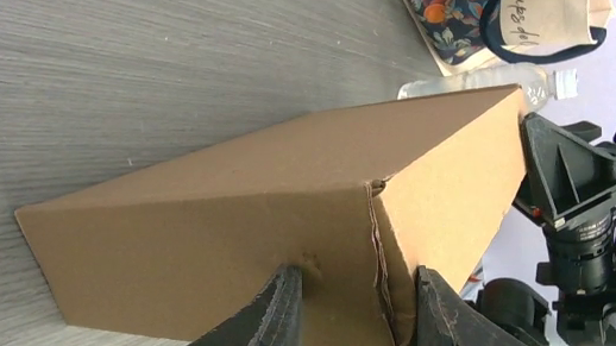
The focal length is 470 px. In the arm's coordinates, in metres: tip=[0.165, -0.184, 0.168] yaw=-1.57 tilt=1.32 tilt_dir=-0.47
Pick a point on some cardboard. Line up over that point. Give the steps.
Cardboard: at (364, 194)
Spot straight below the gripper: (72, 283)
Error right in the image ≈ -0.020 m (measured parallel to the ground, though from here the point appears right of the landing spot)
Error up in the image ≈ 0.022 m
Image right, in the arm's axes = (cos(yaw), sin(yaw)) = (cos(-1.57), sin(-1.57)) = (0.001, -1.000)
Image up, in the arm's axes = (-sin(yaw), cos(yaw)) = (1.000, 0.001)
Move = error right · image right + error up · image up = -0.020 · (0.001, -1.000) + 0.022 · (1.000, 0.001) = (0.022, 0.020) m
Target = tip + move = (0.165, -0.184) + (0.022, 0.020) = (0.187, -0.164) m
Length of the move = √(0.022² + 0.020²) = 0.030 m
Already lined up (within 0.02 m)? 0.030 ≥ 0.02, so no
